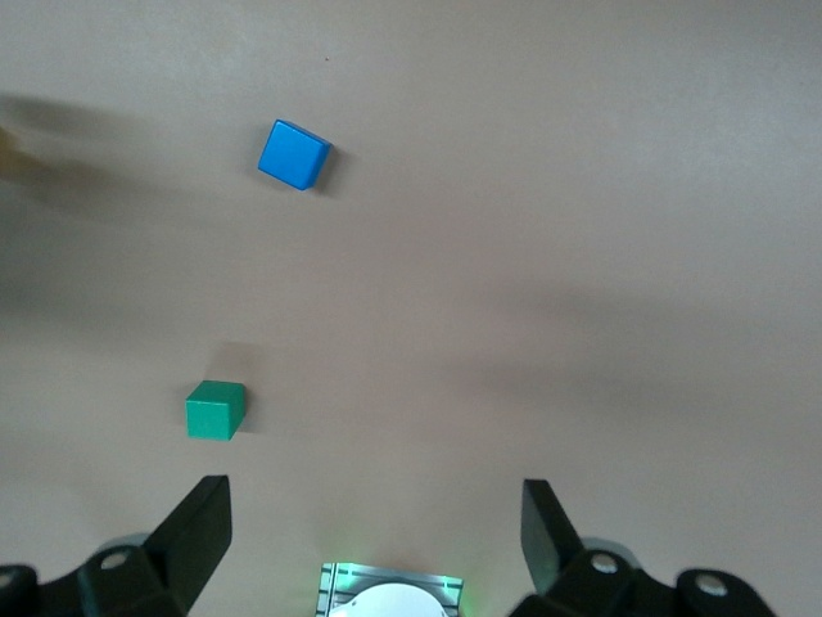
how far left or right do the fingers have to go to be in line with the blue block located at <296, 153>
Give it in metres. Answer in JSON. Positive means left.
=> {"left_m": 0.097}
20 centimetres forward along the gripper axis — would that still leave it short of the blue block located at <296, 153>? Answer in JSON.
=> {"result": true}
